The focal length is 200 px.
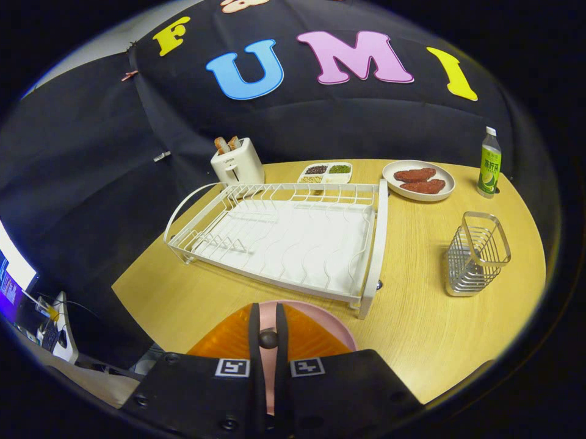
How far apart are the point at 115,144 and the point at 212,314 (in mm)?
976

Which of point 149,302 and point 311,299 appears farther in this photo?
point 149,302

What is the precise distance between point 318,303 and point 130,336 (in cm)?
116.9

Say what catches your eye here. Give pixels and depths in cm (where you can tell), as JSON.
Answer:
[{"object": "pink plate", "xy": [329, 324], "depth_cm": 20.8}, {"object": "wooden counter", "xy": [423, 329]}, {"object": "wire basket", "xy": [475, 253]}, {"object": "dish rack", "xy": [283, 241], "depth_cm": 37.7}, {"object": "green-labelled bottle", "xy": [489, 164]}, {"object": "small dark round knob", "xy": [269, 338]}]

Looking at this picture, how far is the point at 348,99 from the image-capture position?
556mm

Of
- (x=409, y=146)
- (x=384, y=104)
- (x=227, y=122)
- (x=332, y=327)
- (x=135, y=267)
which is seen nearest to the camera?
(x=332, y=327)

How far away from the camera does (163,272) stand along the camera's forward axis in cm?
38.8

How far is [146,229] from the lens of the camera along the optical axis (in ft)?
2.647

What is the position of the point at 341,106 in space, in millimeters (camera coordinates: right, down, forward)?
(183, -455, 584)

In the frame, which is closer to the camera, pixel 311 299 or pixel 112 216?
pixel 311 299

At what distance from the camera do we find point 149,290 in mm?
344

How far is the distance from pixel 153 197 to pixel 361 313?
1039mm

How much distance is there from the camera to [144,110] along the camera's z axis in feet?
2.233

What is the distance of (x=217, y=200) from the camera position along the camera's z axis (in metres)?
0.472

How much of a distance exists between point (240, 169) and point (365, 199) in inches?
13.36

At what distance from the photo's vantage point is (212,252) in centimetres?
40.0

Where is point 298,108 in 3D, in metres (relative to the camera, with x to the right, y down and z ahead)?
(0.035, -0.471, 0.632)

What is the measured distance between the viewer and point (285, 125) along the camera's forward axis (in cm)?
69.8
